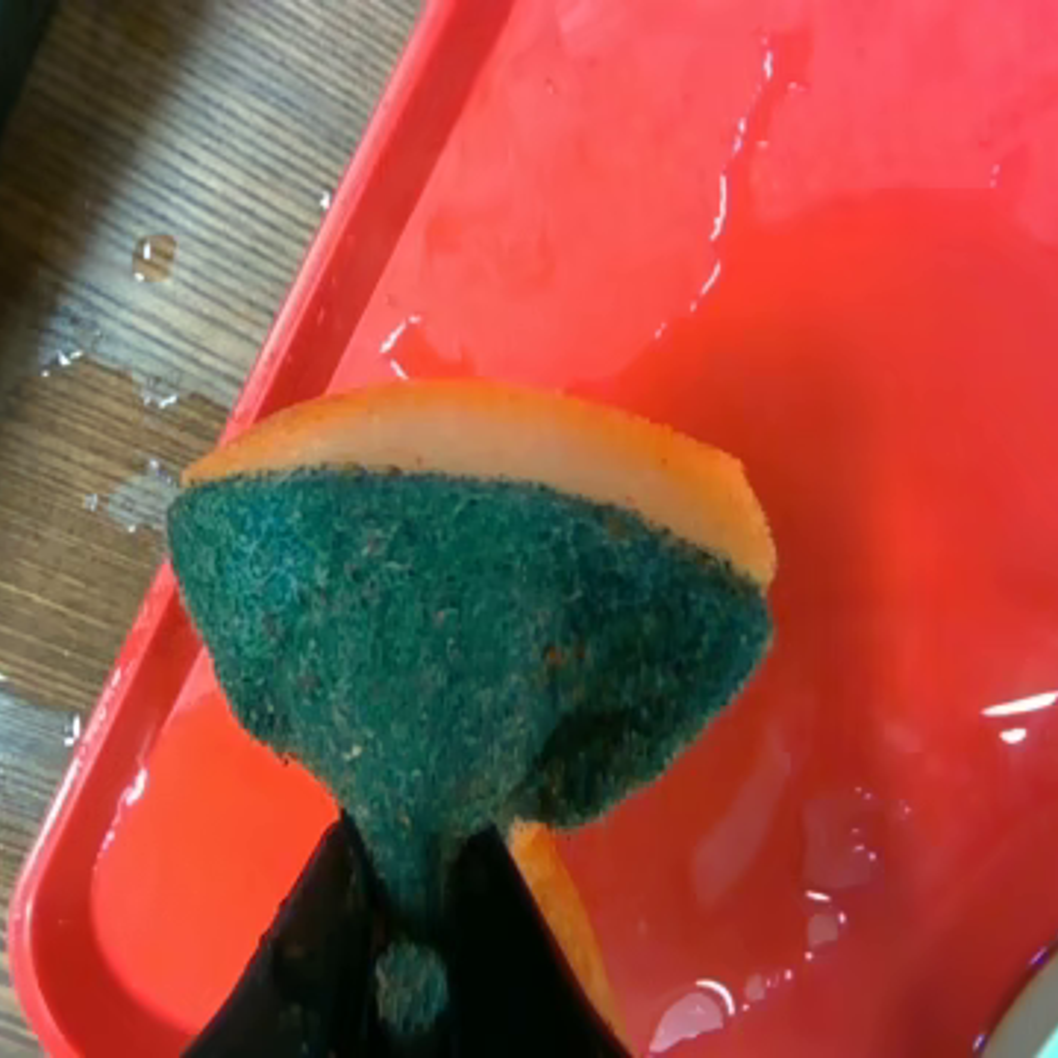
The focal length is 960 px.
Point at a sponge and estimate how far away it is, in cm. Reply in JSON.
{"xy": [477, 556], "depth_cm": 7.5}
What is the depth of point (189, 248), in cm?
17.8
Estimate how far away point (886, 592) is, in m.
0.204
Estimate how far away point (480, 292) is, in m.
0.183
